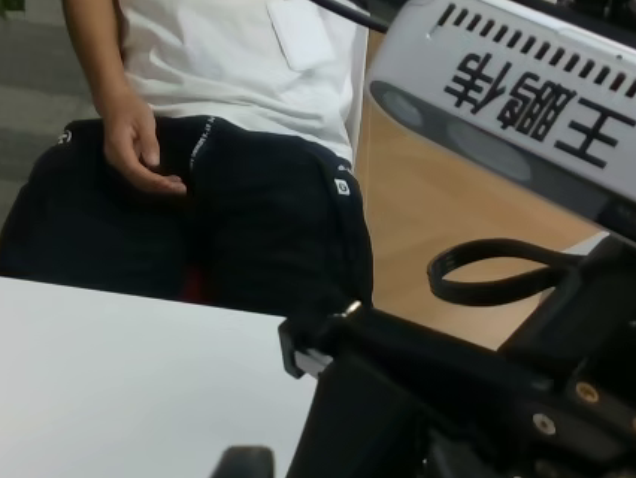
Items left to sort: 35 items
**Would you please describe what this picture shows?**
The picture shows a person in a white shirt and dark bottoms behind a white surface, with black mechanical parts and a light-coloured device bearing Chinese characters on the right.

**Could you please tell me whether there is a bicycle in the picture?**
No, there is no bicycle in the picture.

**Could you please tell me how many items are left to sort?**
There are 35 items left to sort.

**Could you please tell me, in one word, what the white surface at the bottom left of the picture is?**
Table

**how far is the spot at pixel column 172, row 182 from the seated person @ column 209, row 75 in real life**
0.158 m

